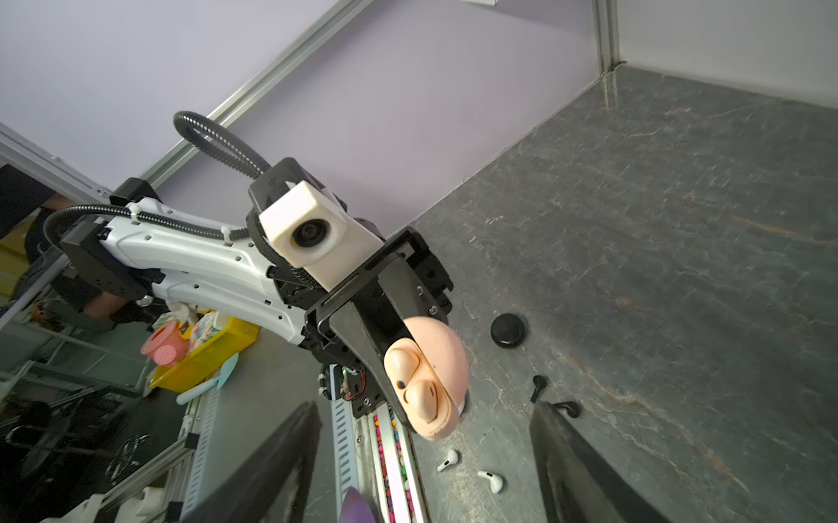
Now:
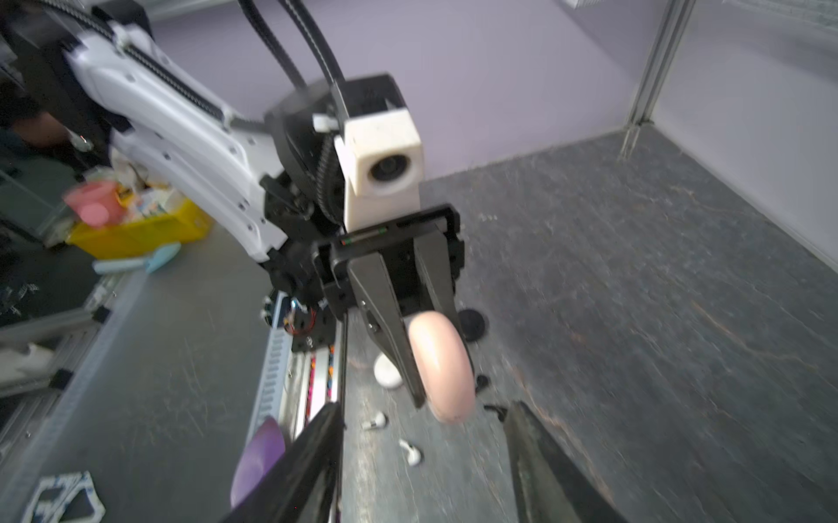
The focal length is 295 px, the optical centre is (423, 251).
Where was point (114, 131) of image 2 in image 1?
[152, 283]
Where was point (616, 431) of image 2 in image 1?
[701, 385]
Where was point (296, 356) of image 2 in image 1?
[359, 420]
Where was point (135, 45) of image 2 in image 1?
[144, 210]
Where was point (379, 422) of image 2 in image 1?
[451, 460]
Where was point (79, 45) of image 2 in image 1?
[109, 231]
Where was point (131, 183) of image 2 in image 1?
[186, 316]
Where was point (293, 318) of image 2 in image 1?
[347, 384]
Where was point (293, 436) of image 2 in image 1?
[378, 500]
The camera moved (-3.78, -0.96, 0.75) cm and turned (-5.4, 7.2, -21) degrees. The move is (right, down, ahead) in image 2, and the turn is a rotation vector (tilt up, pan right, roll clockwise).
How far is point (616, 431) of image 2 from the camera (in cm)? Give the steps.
Match in image 1: (701, 385)
Lens distortion: small, but non-square pixels can throw off triangulation
Depth by eye ≈ 34.1 cm
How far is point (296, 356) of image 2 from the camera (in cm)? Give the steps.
Match in image 1: (359, 420)
Lens distortion: small, but non-square pixels can throw off triangulation
Depth by eye ≈ 47.6 cm
